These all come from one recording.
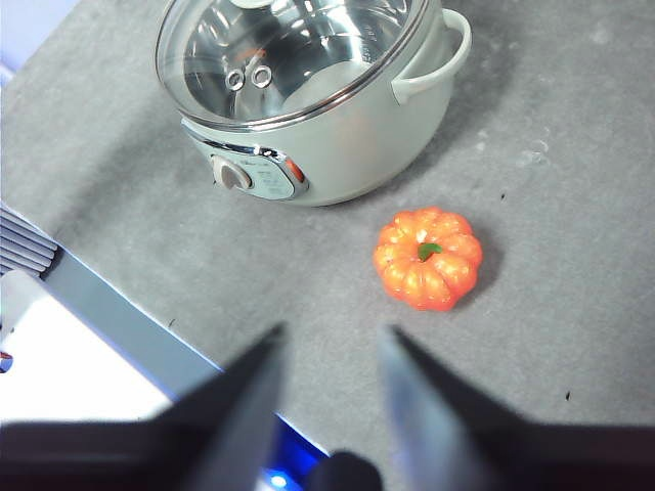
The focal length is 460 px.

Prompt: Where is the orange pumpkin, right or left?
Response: Right.

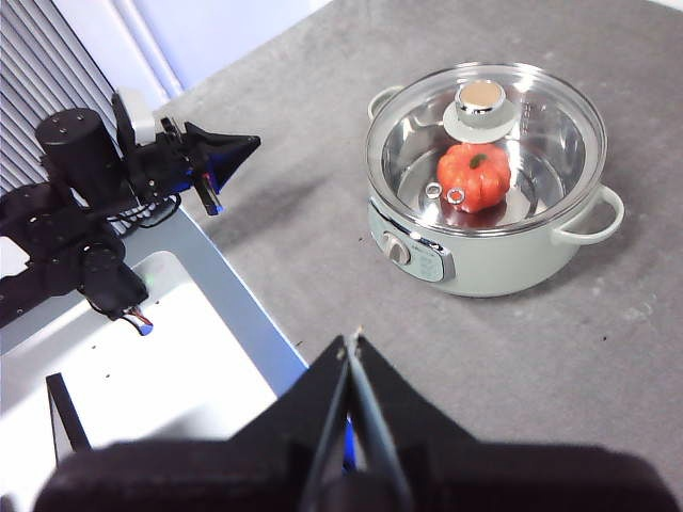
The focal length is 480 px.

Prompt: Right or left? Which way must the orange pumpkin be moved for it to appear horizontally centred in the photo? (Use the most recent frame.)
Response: Left.

